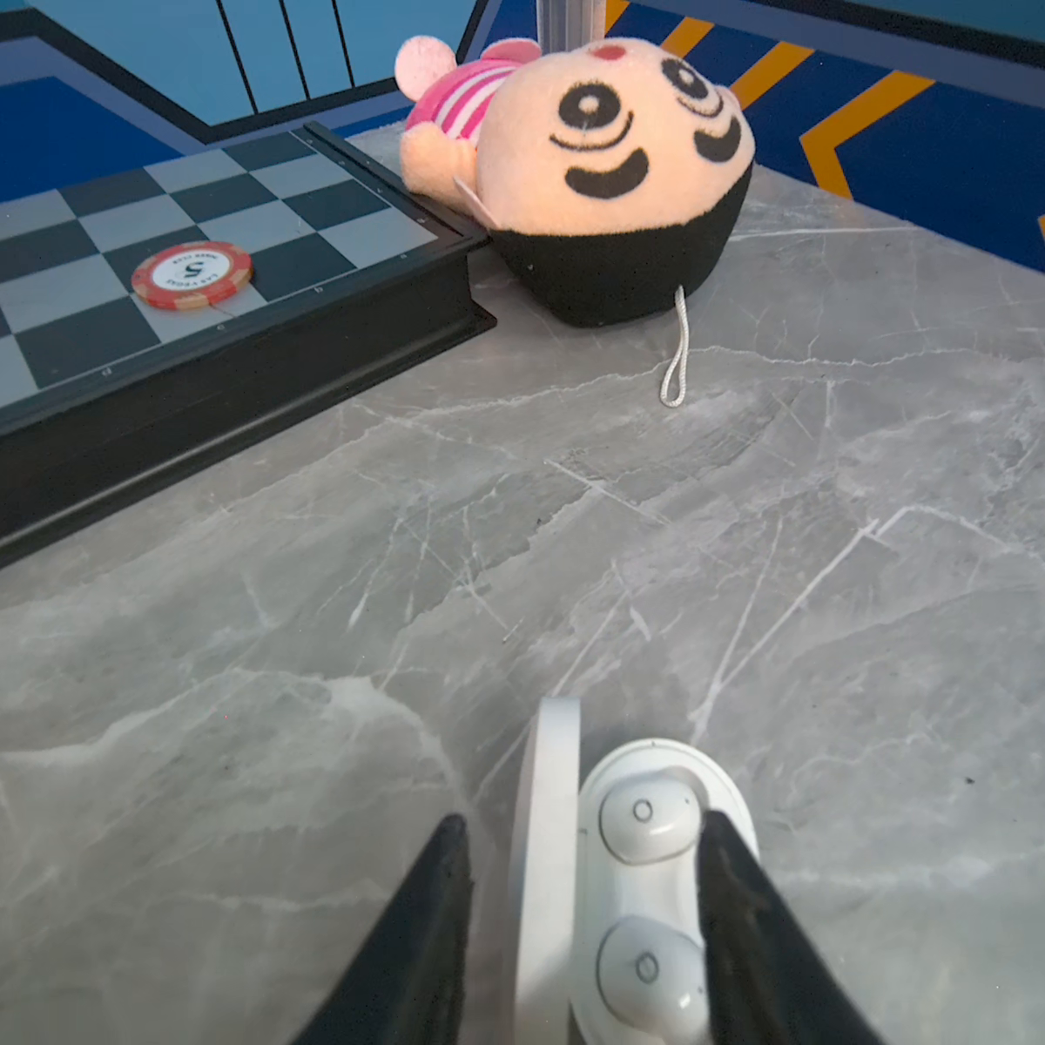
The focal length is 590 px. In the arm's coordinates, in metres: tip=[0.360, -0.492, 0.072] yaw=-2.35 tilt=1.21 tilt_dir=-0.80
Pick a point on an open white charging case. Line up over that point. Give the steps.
Open white charging case: pixel (635, 892)
Where the gripper would land: (580, 850)
Offset right in the picture ≈ 0.012 m
Offset up in the picture ≈ 0.001 m
Picture right, in the arm's axes = (cos(yaw), sin(yaw)) = (cos(-2.35), sin(-2.35)) = (-0.703, -0.711)
Picture up, in the arm's axes = (-sin(yaw), cos(yaw)) = (0.711, -0.703)
Move = offset right × picture right + offset up × picture up = 0.012 × (-0.703, -0.711) + 0.001 × (0.711, -0.703) = (-0.008, -0.009) m
New position = tip + move = (0.360, -0.492) + (-0.008, -0.009) = (0.352, -0.501) m
Length of the move = √((-0.008)² + (-0.009)²) = 0.012 m
Lined up already (within 0.02 m)? 0.012 < 0.02, so yes
